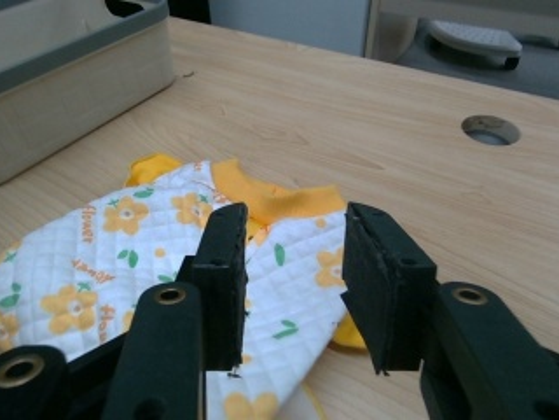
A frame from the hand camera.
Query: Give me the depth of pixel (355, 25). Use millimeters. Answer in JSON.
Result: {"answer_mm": 1197}
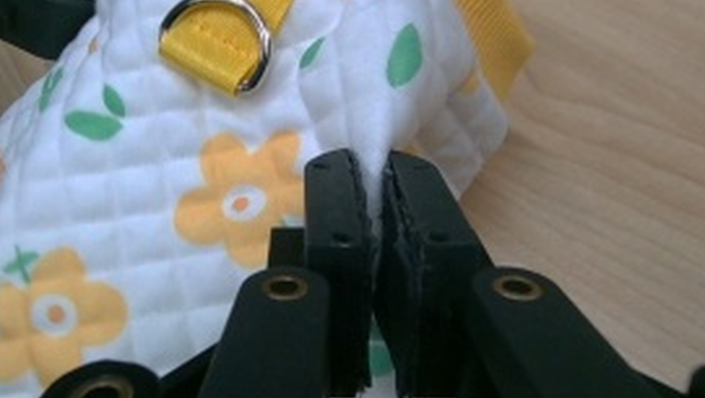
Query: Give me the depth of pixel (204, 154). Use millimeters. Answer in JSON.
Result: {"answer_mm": 102}
